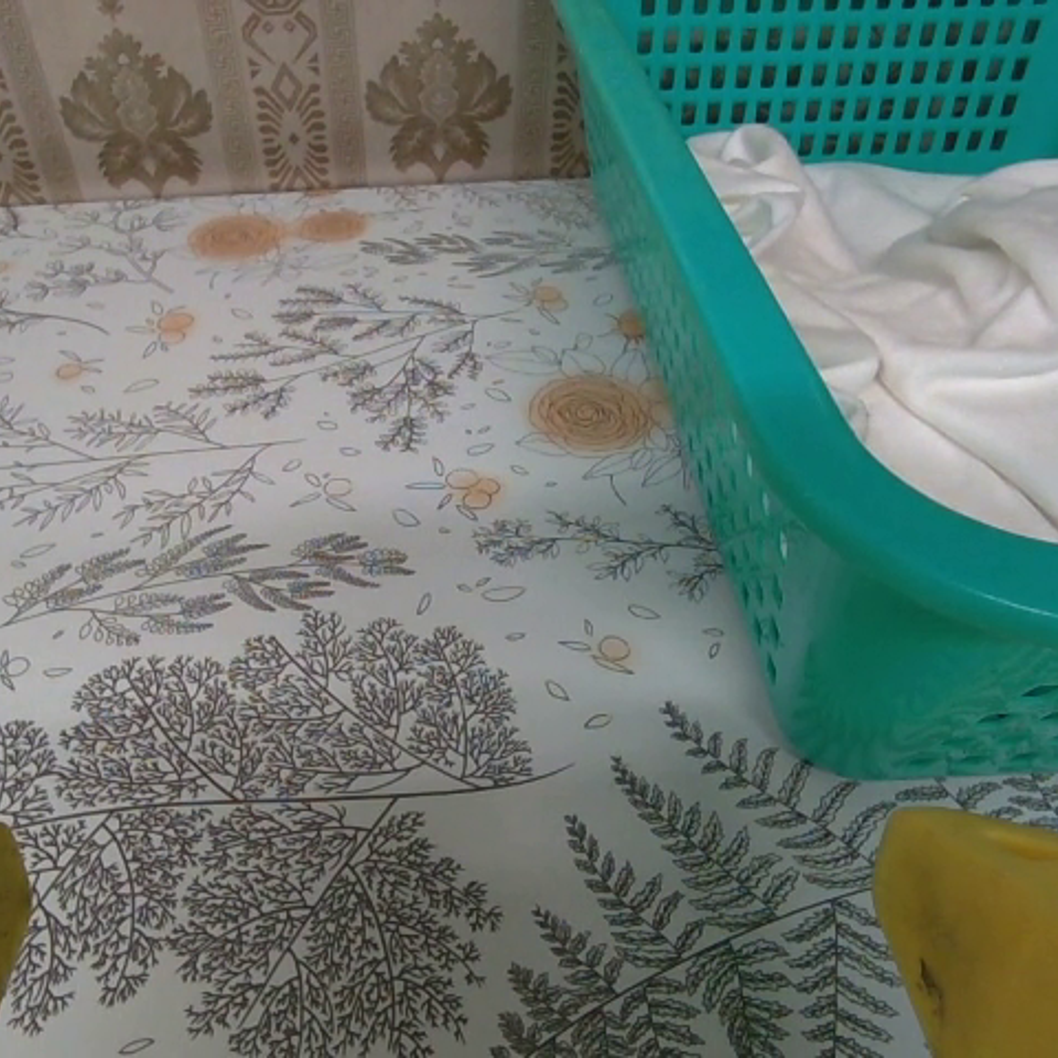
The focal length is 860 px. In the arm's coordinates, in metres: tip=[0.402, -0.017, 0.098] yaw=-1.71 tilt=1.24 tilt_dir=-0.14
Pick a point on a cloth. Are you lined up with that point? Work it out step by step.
Cloth: at (959, 307)
Going straight down, the gripper lands: below the picture
Offset right in the picture ≈ 0.138 m
Offset up in the picture ≈ 0.158 m
Picture right, in the arm's axes = (cos(yaw), sin(yaw)) = (cos(-1.71), sin(-1.71)) = (-0.139, -0.990)
Picture up, in the arm's axes = (-sin(yaw), cos(yaw)) = (0.990, -0.139)
Move = offset right × picture right + offset up × picture up = 0.138 × (-0.139, -0.990) + 0.158 × (0.990, -0.139) = (0.137, -0.159) m
Target = tip + move = (0.402, -0.017) + (0.137, -0.159) = (0.539, -0.176) m
Distance to move = √(0.137² + (-0.159)²) = 0.210 m
Lined up (within 0.02 m)? 0.210 ≥ 0.02, so no
